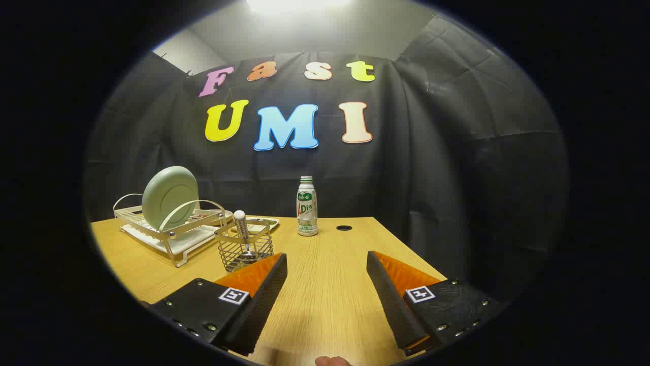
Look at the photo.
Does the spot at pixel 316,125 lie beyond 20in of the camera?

yes

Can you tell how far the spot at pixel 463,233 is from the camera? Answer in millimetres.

511

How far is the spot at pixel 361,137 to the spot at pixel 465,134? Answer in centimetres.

52.6

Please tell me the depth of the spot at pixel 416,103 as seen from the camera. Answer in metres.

0.724

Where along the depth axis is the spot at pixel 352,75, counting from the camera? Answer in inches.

32.1

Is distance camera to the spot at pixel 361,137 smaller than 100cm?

yes

